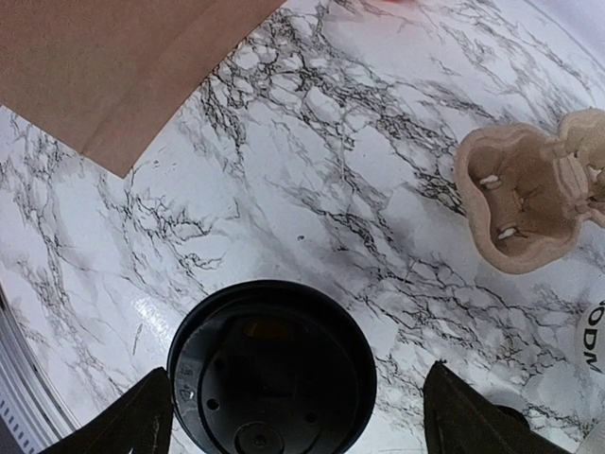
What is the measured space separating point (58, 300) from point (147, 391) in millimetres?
255

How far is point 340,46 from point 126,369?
0.349 meters

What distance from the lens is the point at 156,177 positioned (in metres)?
0.266

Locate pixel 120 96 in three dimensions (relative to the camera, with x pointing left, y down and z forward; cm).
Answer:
(13.3, -9.7, 21.1)

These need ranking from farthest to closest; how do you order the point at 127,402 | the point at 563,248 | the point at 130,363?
the point at 130,363, the point at 563,248, the point at 127,402

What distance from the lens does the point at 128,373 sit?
23.1cm

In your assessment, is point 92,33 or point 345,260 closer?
point 92,33

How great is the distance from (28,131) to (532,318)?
56.9cm

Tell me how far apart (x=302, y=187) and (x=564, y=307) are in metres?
0.254

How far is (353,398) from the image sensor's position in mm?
108

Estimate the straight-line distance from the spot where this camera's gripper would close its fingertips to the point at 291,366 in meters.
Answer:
0.018

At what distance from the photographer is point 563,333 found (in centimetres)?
20.6

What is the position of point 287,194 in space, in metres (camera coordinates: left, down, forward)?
(0.005, -0.023, 0.252)

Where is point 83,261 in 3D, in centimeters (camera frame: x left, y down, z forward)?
(19.4, 3.4, 25.6)

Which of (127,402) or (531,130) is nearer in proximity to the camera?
(127,402)

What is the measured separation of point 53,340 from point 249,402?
0.258m

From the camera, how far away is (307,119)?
0.264 m

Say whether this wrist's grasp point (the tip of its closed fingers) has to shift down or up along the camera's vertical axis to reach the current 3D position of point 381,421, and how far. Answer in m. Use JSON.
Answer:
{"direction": "down", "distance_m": 0.096}

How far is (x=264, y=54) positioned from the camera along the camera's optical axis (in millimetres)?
283

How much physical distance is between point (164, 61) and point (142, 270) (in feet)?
0.564

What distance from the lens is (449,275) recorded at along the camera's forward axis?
228 mm

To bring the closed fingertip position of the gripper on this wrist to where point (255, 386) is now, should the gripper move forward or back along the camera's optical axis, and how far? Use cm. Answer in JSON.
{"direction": "forward", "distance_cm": 1.7}

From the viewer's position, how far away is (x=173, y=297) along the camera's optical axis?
0.794 feet

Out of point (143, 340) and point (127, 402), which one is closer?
point (127, 402)

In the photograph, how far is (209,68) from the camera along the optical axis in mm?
279

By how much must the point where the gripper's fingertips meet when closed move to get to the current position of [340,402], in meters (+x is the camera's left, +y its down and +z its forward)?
(-0.016, 0.014, 0.014)

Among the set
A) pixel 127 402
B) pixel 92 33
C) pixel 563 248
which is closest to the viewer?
pixel 127 402
